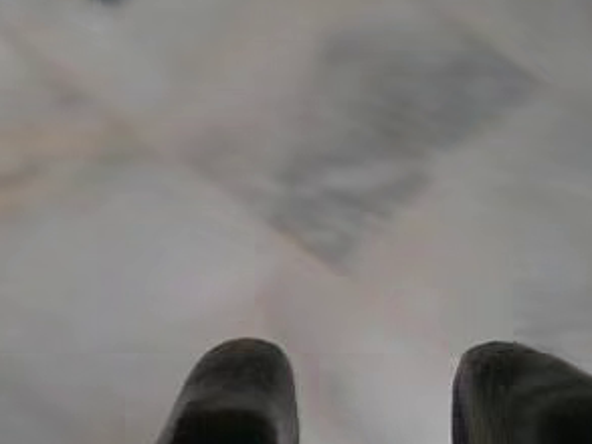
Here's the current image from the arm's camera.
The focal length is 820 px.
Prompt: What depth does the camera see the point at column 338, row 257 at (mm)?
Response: 690 mm from the camera.

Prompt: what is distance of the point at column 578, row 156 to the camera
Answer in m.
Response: 0.774 m or so.

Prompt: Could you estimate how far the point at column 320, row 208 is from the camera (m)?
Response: About 0.709 m from the camera.

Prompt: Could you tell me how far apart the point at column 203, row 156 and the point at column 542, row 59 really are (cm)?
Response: It comes to 33.9 cm.

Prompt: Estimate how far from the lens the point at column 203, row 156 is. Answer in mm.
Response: It's about 728 mm away.

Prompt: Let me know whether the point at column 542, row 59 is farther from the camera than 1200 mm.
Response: No.

